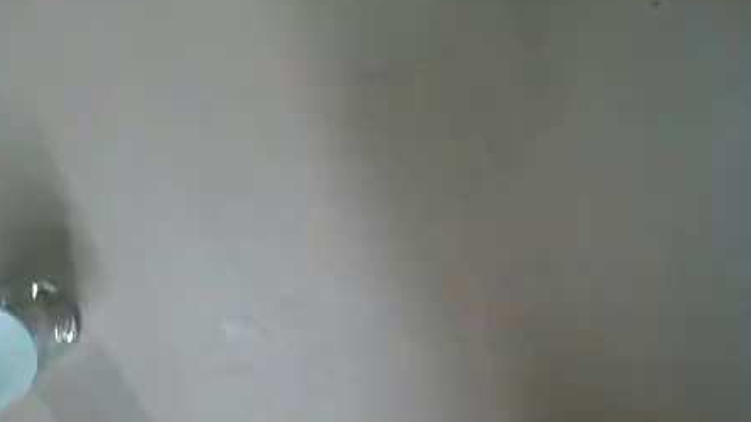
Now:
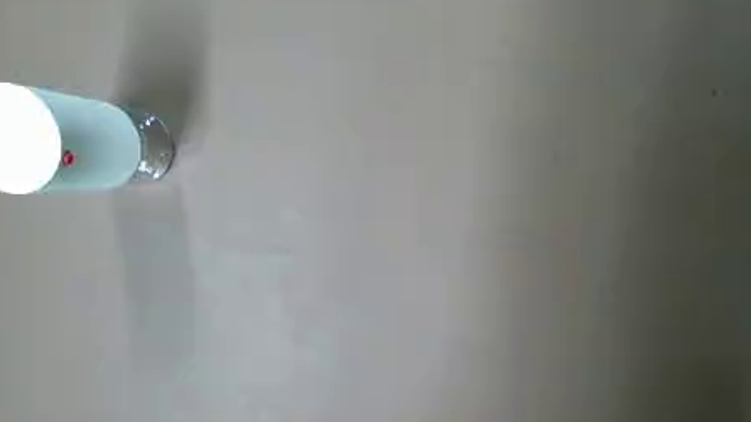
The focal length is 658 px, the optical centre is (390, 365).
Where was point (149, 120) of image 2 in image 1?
[34, 291]
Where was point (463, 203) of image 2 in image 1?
[418, 244]
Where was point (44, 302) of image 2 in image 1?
out of view
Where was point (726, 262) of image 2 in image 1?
[737, 193]
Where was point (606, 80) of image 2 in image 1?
[529, 44]
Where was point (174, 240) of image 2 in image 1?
[120, 405]
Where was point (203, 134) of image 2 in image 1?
[101, 282]
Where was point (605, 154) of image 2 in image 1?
[557, 128]
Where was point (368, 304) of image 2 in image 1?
[358, 390]
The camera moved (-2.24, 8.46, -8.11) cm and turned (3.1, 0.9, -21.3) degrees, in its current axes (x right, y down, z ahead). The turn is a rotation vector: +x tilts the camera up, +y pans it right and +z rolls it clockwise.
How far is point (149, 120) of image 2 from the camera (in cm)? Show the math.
Same point in image 1: (34, 291)
Lens distortion: small
With the camera's turn undone = (34, 291) rotated by (-3.1, -0.9, 21.3) degrees = (69, 200)
Parallax in x = 69 - 149 = -80 px
Pixels from centre = 69 - 390 = -321 px
Depth = (focal length * move right - pixels from centre * move ahead) / parallax = (658 * (-2.24) - (-321) * (-8.11)) / (-80) = (-1473.92 - 2603.31) / (-80) = -4077.23 / (-80) = 51.0 cm
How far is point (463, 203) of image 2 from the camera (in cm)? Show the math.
Same point in image 1: (418, 244)
Lens distortion: small
With the camera's turn undone = (418, 244) rotated by (-3.1, -0.9, 21.3) degrees = (443, 296)
Parallax in y = 296 - 203 = 93 px
Pixels from centre = 296 - 365 = -69 px
Depth = (focal length * move down - pixels from centre * move ahead) / parallax = (658 * 8.46 - (-69) * (-8.11)) / 93 = (5566.68 - 559.59) / 93 = 5007.09 / 93 = 53.8 cm
